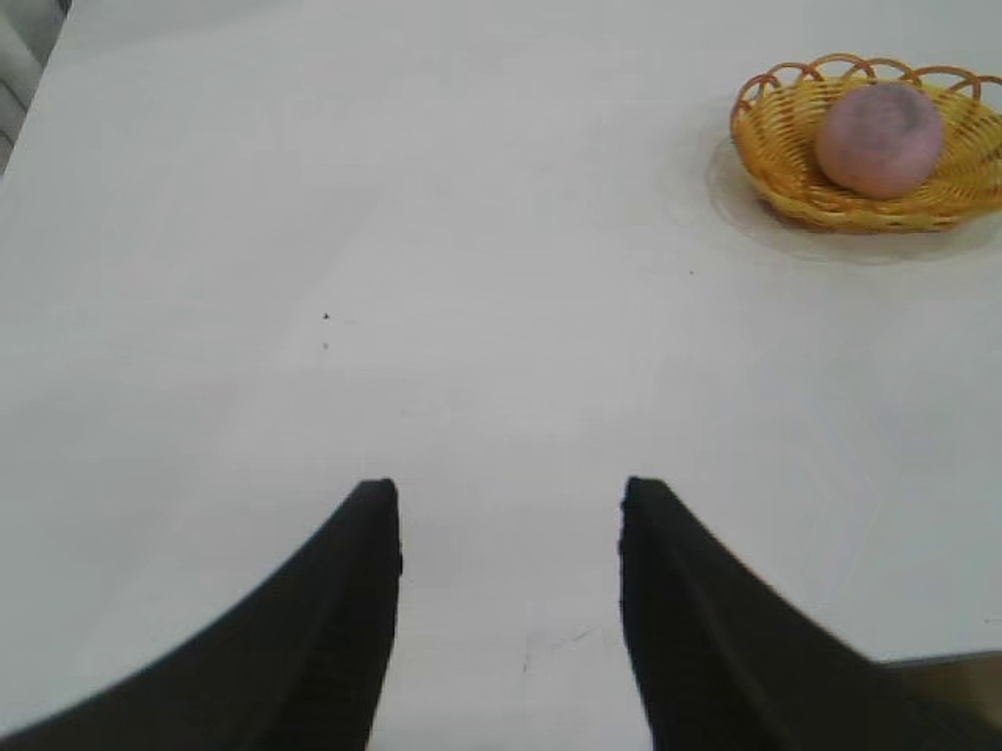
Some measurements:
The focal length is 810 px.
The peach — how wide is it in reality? 63 millimetres.
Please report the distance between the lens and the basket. 463 millimetres.
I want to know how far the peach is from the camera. 423 millimetres.
